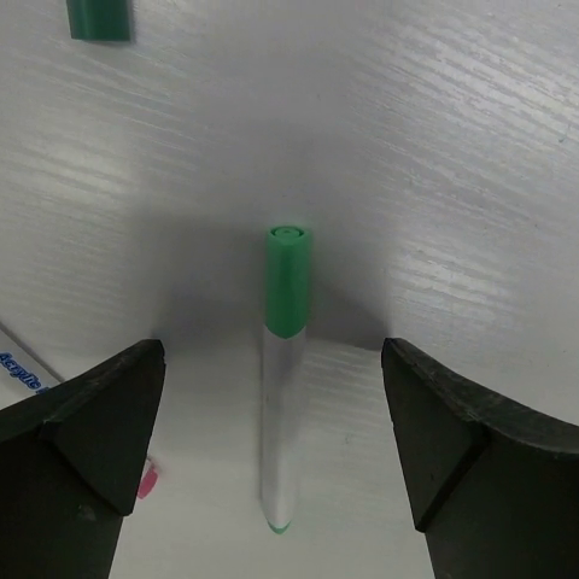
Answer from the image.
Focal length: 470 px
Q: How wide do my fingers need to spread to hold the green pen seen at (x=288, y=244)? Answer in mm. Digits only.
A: 12
